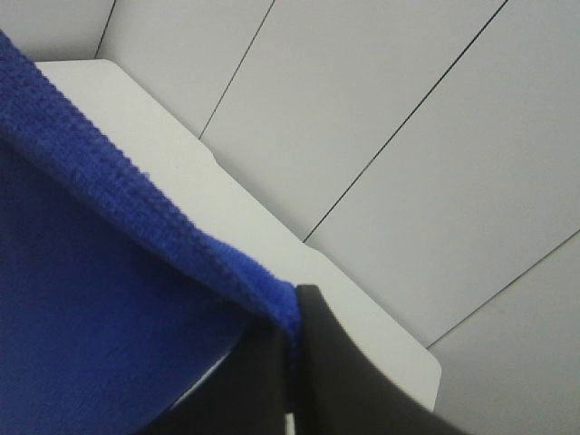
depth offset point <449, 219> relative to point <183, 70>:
-0.163 metres
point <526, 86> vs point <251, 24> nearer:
point <526, 86>
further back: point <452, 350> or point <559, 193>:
point <452, 350>
